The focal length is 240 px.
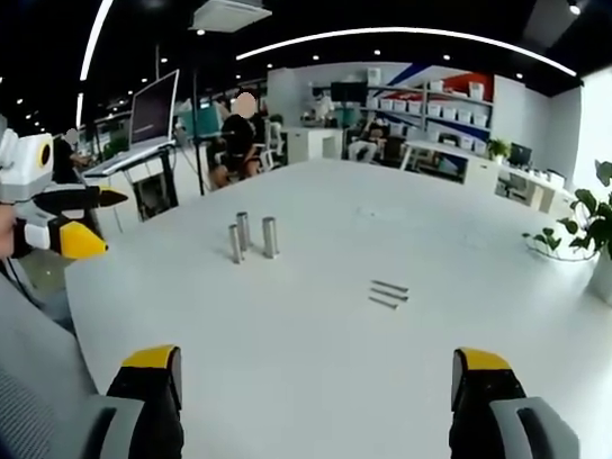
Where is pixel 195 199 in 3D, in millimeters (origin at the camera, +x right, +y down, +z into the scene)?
(-325, -92, 649)

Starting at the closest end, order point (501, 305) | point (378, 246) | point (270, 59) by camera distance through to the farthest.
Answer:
point (501, 305) → point (378, 246) → point (270, 59)

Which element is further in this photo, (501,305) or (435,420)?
(501,305)

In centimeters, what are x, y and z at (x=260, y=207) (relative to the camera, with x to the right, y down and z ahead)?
(-11.1, -5.5, 58.0)

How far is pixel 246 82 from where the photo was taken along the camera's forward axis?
16.822 feet

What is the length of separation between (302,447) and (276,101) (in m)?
6.092

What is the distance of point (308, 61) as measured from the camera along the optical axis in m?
4.766

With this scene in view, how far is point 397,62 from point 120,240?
5902 millimetres

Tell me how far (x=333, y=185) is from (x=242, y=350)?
24.25 inches

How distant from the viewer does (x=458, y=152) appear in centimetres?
245.5

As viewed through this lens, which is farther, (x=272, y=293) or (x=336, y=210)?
(x=336, y=210)

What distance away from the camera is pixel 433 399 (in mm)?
160

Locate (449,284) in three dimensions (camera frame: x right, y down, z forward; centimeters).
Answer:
(22.1, 8.0, 31.4)

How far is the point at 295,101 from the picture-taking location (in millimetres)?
5211

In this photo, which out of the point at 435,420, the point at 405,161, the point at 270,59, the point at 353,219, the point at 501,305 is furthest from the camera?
the point at 270,59

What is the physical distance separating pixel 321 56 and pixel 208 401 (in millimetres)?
6247

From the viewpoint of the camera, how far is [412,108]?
419.5cm

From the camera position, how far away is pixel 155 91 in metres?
0.616

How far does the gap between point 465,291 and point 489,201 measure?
25.40 inches

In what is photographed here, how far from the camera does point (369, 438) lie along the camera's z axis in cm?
13.6

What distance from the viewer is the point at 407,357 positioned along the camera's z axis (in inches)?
8.28

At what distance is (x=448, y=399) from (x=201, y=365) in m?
0.252

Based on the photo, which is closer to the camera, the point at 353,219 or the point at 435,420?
the point at 435,420
